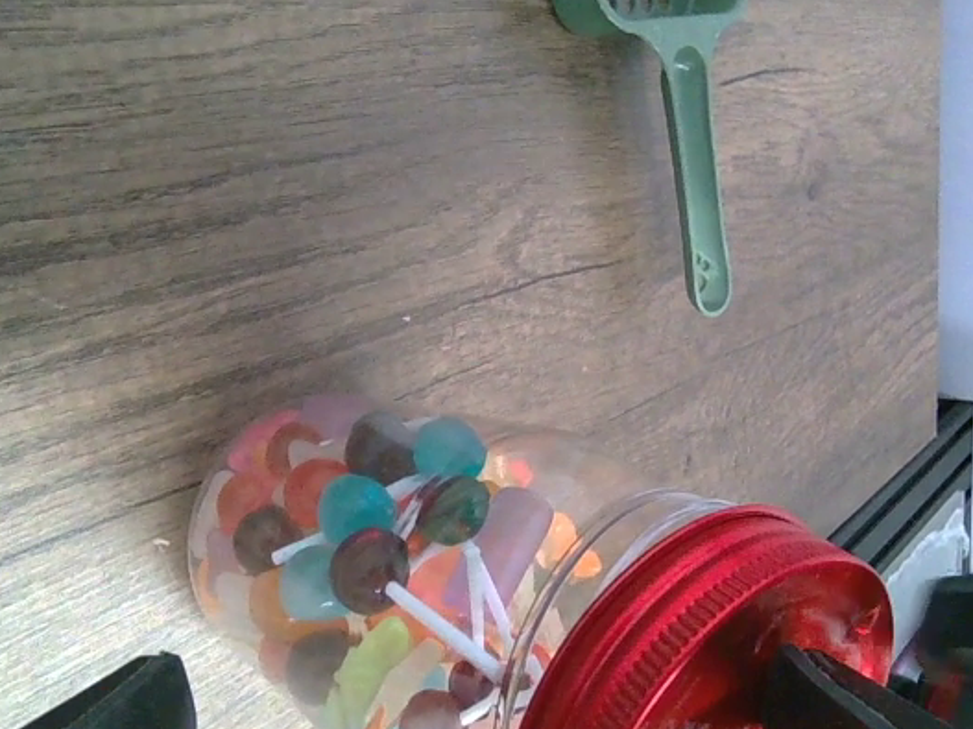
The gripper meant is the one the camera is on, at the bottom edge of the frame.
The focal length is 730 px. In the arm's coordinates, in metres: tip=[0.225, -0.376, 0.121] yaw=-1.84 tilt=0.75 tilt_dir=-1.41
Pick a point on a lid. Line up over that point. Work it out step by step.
Lid: pixel (648, 693)
Spot straight below the gripper: (479, 694)
Error right in the image ≈ 0.005 m
Error up in the image ≈ 0.008 m
Image right, in the arm's axes = (cos(yaw), sin(yaw)) = (cos(-1.84), sin(-1.84)) = (-0.266, -0.964)
Image up, in the arm's axes = (-sin(yaw), cos(yaw)) = (0.964, -0.266)
Move = error right × image right + error up × image up = 0.005 × (-0.266, -0.964) + 0.008 × (0.964, -0.266) = (0.006, -0.007) m
Target = tip + move = (0.225, -0.376) + (0.006, -0.007) = (0.231, -0.383) m
Length of the move = √(0.006² + (-0.007)²) = 0.009 m
Lined up before moving (within 0.02 m)? 0.009 < 0.02, so yes
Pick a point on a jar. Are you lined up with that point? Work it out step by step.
Jar: pixel (527, 632)
Spot straight below the gripper: (479, 694)
Error right in the image ≈ 0.005 m
Error up in the image ≈ 0.009 m
Image right, in the arm's axes = (cos(yaw), sin(yaw)) = (cos(-1.84), sin(-1.84)) = (-0.266, -0.964)
Image up, in the arm's axes = (-sin(yaw), cos(yaw)) = (0.964, -0.266)
Move = error right × image right + error up × image up = 0.005 × (-0.266, -0.964) + 0.009 × (0.964, -0.266) = (0.007, -0.007) m
Target = tip + move = (0.225, -0.376) + (0.007, -0.007) = (0.232, -0.383) m
Length of the move = √(0.007² + (-0.007)²) = 0.010 m
Lined up (within 0.02 m)? 0.010 < 0.02, so yes
